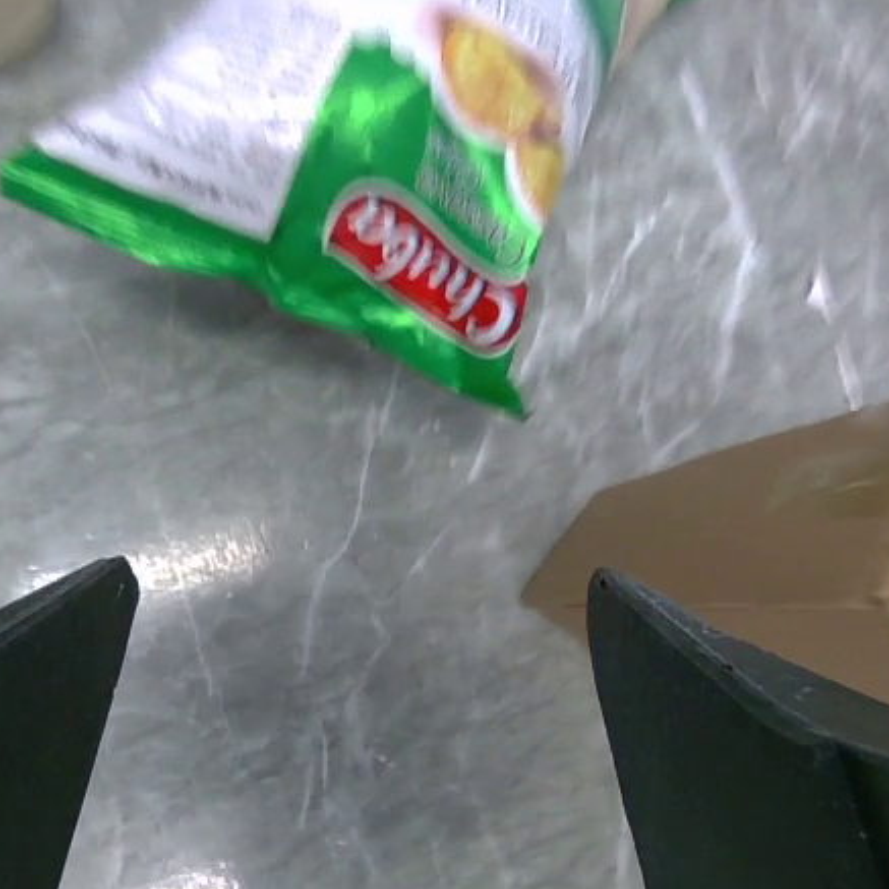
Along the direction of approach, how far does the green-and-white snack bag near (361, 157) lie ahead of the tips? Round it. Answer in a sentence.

The axial distance from the jaws to the green-and-white snack bag near (361, 157) is 15 centimeters.

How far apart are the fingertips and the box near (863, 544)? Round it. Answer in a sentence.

Measured at the fingertips, my distance to the box near (863, 544) is 10 centimeters.

